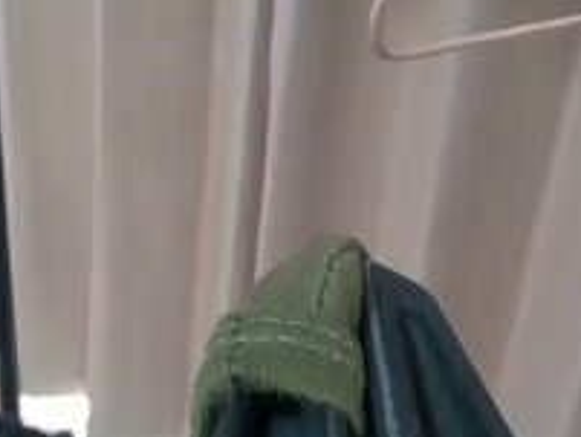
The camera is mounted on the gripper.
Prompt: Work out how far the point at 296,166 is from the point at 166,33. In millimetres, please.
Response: The direct distance between the point at 296,166 and the point at 166,33 works out to 183 millimetres.

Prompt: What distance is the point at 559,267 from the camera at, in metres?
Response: The point at 559,267 appears at a camera distance of 0.884 metres.

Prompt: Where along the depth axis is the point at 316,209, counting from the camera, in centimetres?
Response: Along the camera's viewing axis, the point at 316,209 is 96.0 centimetres out.

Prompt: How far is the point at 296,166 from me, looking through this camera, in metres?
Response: The range from the camera to the point at 296,166 is 0.938 metres.

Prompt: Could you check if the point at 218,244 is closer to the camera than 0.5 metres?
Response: No

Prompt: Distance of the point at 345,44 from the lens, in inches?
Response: From the lens, the point at 345,44 is about 34.4 inches away.

